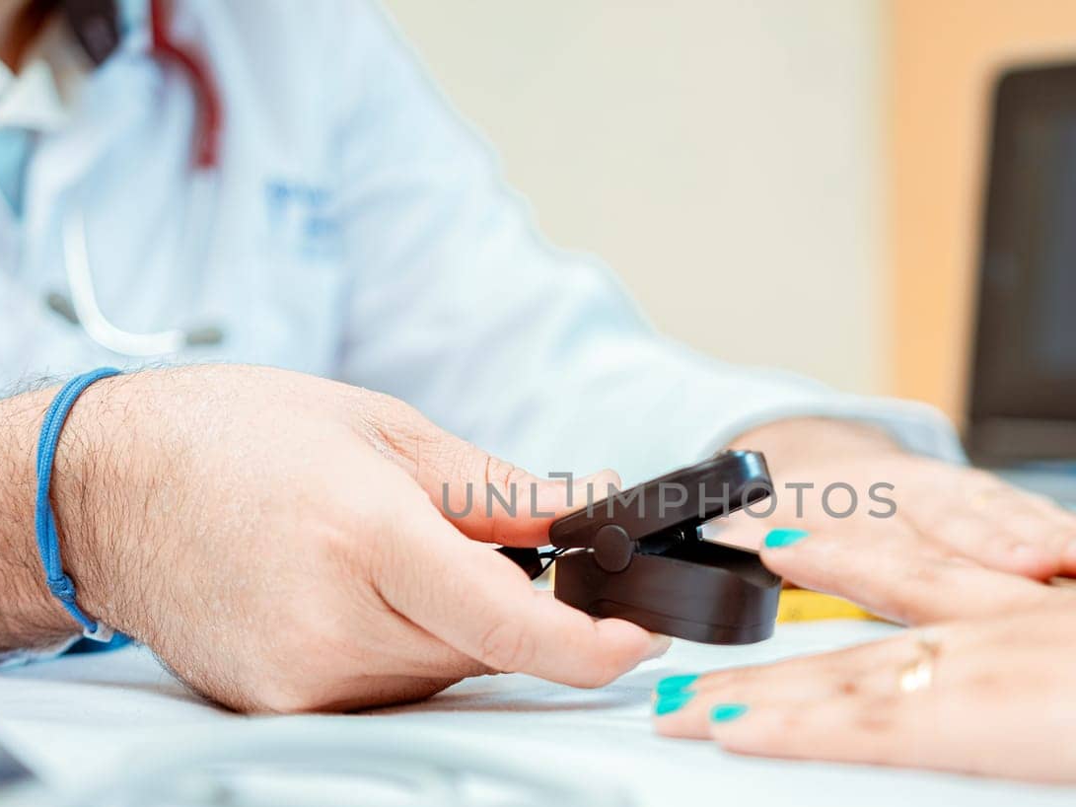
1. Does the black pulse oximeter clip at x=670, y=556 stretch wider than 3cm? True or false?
True.
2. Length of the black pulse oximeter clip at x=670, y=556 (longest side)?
Around 6.4cm.
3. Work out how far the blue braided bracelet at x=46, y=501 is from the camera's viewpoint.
Around 47.5cm.
